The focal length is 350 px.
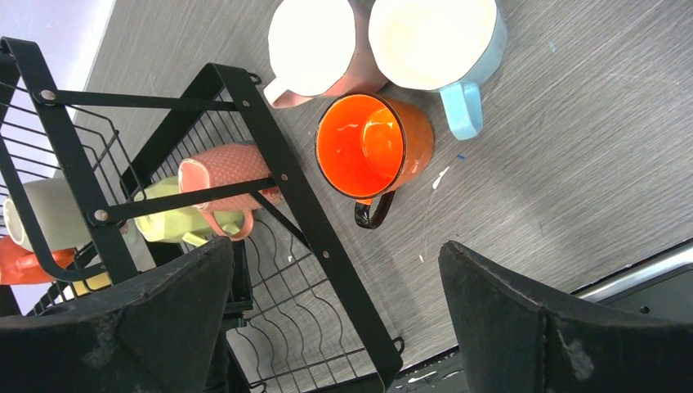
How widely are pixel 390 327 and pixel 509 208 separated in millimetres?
195

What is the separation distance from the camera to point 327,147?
32.3 cm

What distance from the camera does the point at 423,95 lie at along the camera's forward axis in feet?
1.132

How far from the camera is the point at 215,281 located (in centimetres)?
12.6

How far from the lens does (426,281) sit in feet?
1.246

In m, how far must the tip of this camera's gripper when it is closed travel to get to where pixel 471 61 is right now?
0.146

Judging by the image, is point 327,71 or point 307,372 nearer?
point 327,71

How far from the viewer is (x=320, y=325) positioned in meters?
0.455

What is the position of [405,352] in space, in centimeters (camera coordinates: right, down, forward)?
(7.4, 17.7, 41.1)

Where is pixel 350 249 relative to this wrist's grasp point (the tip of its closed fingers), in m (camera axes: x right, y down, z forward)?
(0.013, 0.040, 0.274)

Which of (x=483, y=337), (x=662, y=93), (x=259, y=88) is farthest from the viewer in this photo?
(x=259, y=88)

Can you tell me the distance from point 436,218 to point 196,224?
10.47 inches

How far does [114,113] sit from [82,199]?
1.629 feet

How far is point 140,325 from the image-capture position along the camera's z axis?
0.079 metres

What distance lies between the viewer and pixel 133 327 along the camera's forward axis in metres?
0.077

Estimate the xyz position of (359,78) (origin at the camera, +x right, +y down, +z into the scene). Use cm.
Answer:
(1.4, -9.8, 28.2)

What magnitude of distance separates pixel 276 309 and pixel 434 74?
1.255 ft

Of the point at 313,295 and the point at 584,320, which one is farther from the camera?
the point at 313,295

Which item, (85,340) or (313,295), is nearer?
(85,340)

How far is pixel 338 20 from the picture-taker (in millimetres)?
255

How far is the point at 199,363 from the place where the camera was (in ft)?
0.370

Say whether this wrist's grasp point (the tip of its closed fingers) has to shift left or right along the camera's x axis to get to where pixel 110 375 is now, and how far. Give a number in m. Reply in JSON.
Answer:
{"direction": "left", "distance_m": 0.043}

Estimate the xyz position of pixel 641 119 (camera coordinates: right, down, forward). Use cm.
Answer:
(22.5, -6.1, 26.3)

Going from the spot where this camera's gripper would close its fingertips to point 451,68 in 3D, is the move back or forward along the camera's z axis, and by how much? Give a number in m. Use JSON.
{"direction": "forward", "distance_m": 0.071}

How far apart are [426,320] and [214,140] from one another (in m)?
0.366

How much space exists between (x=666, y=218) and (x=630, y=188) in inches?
1.25

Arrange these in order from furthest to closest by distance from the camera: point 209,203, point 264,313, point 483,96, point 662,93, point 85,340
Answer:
point 264,313 → point 209,203 → point 483,96 → point 662,93 → point 85,340
